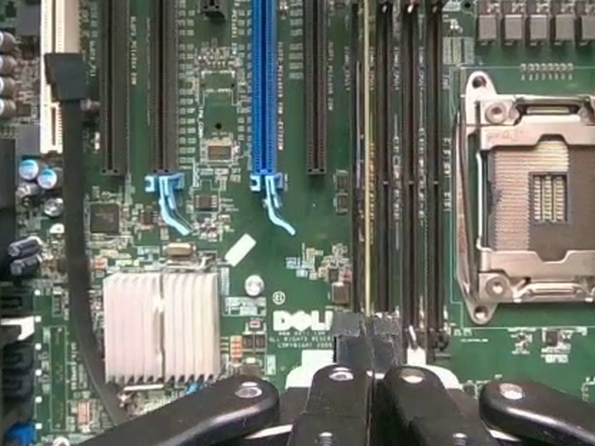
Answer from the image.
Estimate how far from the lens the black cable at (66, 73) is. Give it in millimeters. approx. 210 mm
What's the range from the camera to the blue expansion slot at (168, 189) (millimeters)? approx. 217 mm
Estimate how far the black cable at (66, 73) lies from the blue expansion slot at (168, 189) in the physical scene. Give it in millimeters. approx. 58 mm
